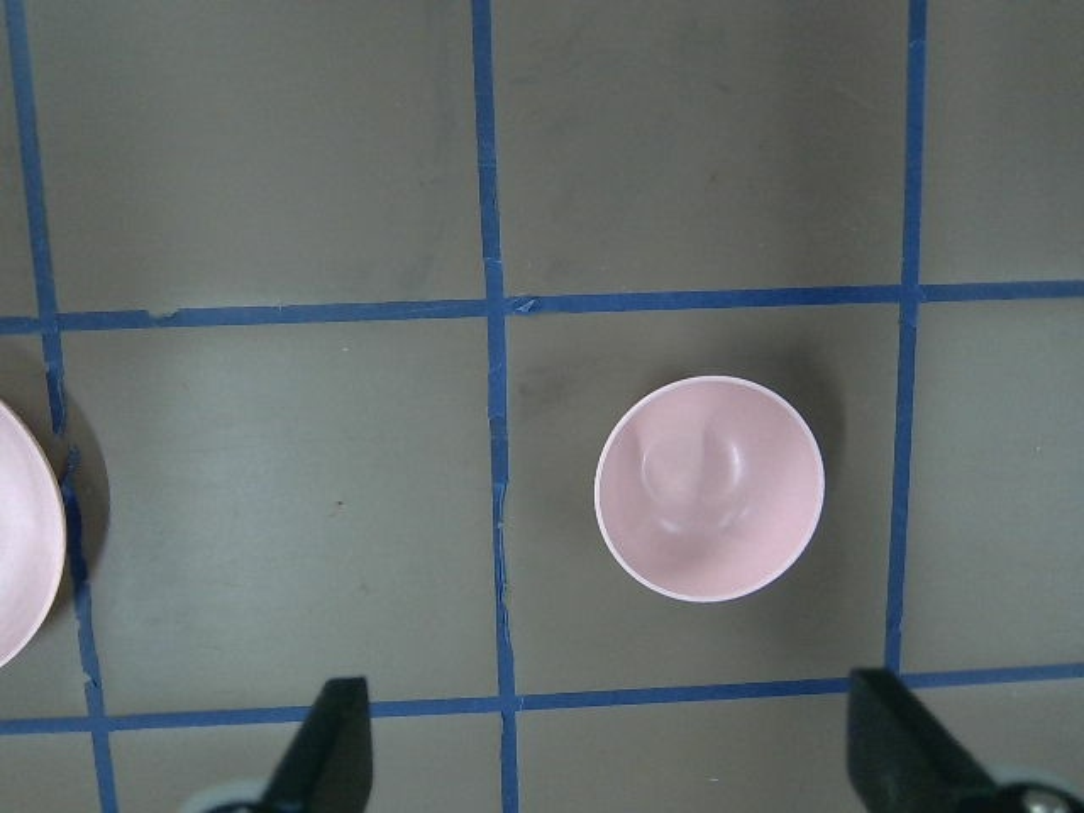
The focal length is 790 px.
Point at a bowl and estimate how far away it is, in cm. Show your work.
Location: (708, 475)
Edge pixels: (709, 376), (709, 600)
Size in pixels = 600 - 376 = 224 px
Actual size ~ 11.9 cm
Depth = focal length * actual size / size in pixels = 790 * 11.9 / 224 = 42.0 cm
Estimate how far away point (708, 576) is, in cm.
42.8
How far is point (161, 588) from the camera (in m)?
0.454
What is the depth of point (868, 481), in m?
0.465
